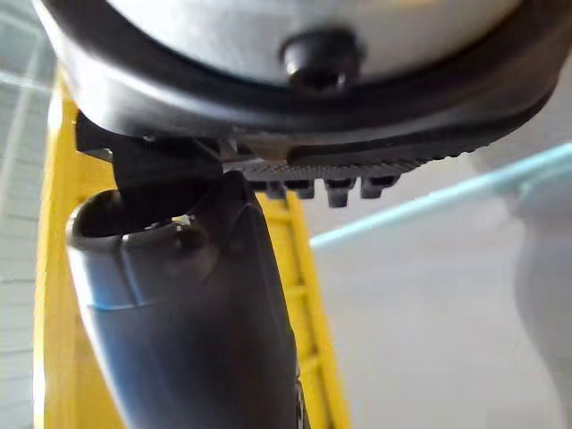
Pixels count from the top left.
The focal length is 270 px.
<question>I'd like the distance from the camera to the spot at <239, 376>.
A. 67 mm
B. 123 mm</question>
<answer>A. 67 mm</answer>
<question>Need depth of the spot at <465, 94> from the camera.
A. 61 mm
B. 95 mm
C. 39 mm</question>
<answer>A. 61 mm</answer>
<question>So how far away from us is the spot at <508, 84> in this picture?
A. 60 mm
B. 100 mm</question>
<answer>A. 60 mm</answer>
<question>Tell me the distance from the viewpoint to the spot at <232, 290>.
A. 126 mm
B. 63 mm</question>
<answer>B. 63 mm</answer>
